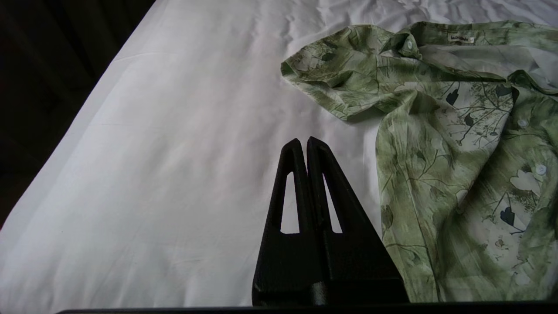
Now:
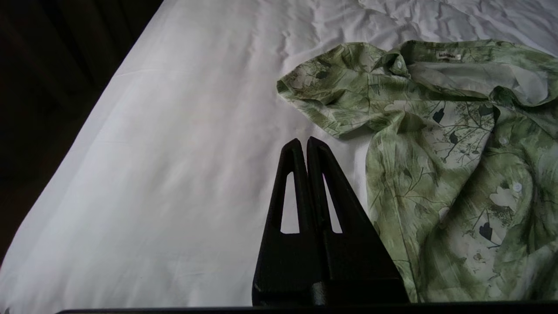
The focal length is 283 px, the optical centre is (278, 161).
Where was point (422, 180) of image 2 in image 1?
[436, 162]
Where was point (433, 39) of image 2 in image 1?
[443, 22]
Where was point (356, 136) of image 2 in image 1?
[365, 119]
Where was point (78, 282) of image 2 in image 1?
[69, 269]
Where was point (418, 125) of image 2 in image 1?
[431, 106]
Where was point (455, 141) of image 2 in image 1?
[471, 123]
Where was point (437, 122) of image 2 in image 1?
[451, 104]
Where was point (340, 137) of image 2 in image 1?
[348, 119]
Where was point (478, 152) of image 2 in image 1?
[496, 134]
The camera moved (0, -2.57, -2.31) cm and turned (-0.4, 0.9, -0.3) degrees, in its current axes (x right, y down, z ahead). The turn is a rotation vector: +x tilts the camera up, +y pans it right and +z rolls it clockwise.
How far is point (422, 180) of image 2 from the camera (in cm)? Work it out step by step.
Match in image 1: (436, 162)
Lens distortion: small
Corrected for the turn = (436, 162) rotated by (0.4, -0.9, 0.3) degrees = (430, 161)
Shift in y = 161 − 180 = -19 px
Pixels from centre = 161 − 161 = 0 px
Depth = (focal length × move down − pixels from centre × move ahead) ÷ shift = (283 × (-2.57) − 0 × (-2.31)) ÷ (-19) = (-727.31 − 0) ÷ (-19) = -727.31 ÷ (-19) = 38.3 cm
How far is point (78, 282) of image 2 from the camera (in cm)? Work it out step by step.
Match in image 1: (69, 269)
Lens distortion: small
Corrected for the turn = (69, 269) rotated by (0.4, -0.9, 0.3) degrees = (62, 267)
Shift in x = 62 − 78 = -16 px
Pixels from centre = 62 − 278 = -216 px
Depth = (focal length × move right − pixels from centre × move ahead) ÷ shift = (283 × 0 − (-216) × (-2.31)) ÷ (-16) = (0 − 498.96) ÷ (-16) = -498.96 ÷ (-16) = 31.2 cm
